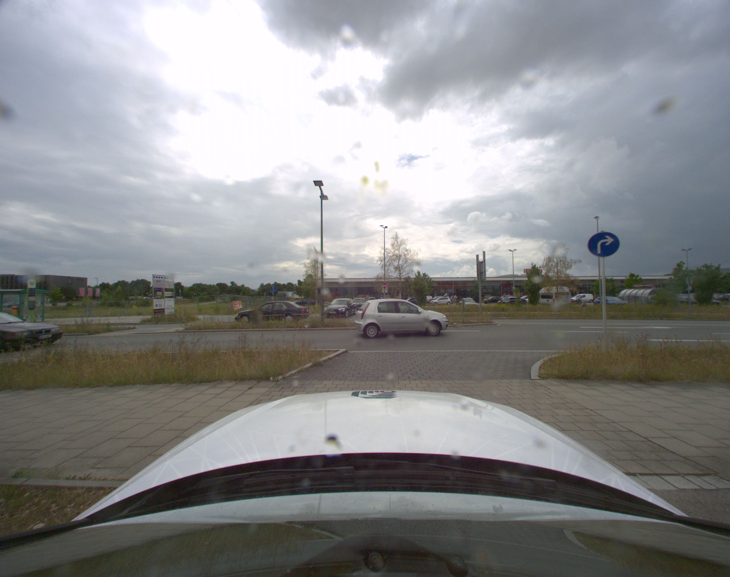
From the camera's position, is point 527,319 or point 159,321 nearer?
point 527,319

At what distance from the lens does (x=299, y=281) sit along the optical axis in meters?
60.5

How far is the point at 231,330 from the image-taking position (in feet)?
41.7

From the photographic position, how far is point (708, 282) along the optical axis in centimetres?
2801

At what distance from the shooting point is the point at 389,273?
2909cm

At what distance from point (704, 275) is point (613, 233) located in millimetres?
35750

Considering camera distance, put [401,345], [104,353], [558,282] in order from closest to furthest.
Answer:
1. [104,353]
2. [401,345]
3. [558,282]

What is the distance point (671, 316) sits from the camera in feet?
58.7

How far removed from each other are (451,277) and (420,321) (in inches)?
2434

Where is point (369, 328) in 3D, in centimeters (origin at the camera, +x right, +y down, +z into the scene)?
(-4, 158, 1066)

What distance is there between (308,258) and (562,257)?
81.9ft

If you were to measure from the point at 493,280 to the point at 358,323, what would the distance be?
233 ft

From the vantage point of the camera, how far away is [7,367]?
19.0ft

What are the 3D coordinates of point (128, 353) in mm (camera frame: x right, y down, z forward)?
(-6242, 1700, 7041)

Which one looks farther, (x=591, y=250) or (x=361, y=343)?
(x=361, y=343)

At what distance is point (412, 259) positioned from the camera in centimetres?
2740

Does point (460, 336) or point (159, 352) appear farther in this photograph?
point (460, 336)

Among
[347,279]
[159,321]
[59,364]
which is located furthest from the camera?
[347,279]

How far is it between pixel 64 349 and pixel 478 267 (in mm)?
21884

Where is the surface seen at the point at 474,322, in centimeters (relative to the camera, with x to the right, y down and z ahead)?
(539, 181, 1409)

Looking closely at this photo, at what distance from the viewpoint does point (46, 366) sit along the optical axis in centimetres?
608

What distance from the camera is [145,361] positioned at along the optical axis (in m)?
5.93

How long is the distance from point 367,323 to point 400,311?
4.43 ft
